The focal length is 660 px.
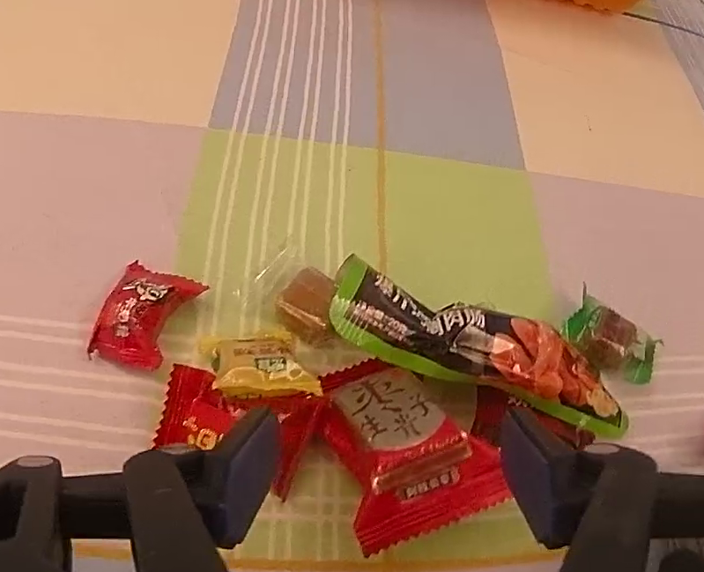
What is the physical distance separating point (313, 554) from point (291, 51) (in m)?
0.23

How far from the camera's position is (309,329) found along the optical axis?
8.86 inches

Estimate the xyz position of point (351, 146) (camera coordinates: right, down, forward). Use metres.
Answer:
(-0.001, -0.061, 0.286)

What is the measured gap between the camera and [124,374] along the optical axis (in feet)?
0.69

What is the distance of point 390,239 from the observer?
0.865 feet

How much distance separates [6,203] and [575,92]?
29.8 centimetres

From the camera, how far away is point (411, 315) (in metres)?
0.20

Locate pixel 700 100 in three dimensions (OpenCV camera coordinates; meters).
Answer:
(0.231, -0.123, 0.381)

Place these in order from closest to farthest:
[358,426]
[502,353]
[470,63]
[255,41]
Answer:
[358,426] < [502,353] < [255,41] < [470,63]

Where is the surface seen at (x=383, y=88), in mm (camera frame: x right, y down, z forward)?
(15, -96, 311)

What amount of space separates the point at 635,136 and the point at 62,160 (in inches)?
11.65

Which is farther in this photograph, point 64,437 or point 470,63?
point 470,63

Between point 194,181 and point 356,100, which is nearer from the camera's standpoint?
point 194,181

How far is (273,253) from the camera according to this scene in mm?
247

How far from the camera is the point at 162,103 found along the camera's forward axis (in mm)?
275

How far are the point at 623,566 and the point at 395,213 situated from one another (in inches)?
8.44

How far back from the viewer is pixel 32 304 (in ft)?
0.70

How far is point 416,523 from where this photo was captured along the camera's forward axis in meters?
0.17

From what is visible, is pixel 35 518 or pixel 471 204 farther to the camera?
pixel 471 204

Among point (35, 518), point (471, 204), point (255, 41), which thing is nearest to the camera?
point (35, 518)

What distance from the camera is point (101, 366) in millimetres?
209

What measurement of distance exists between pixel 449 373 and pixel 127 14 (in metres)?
0.24

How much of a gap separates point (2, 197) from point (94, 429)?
10.3cm
